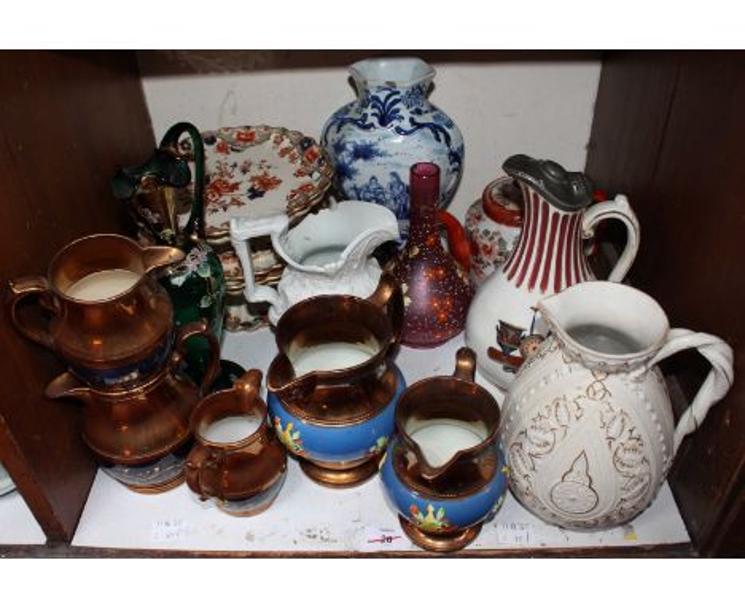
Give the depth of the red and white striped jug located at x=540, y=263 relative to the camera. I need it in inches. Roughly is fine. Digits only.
43

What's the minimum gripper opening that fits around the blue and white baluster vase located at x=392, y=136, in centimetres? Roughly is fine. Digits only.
19

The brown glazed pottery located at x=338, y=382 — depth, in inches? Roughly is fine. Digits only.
40

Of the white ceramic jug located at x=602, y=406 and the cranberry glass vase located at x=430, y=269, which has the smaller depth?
white ceramic jug

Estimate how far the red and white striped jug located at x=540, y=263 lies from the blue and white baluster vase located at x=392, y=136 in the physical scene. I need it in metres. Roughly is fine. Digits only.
0.23

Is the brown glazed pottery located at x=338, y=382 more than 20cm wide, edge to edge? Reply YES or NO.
NO.

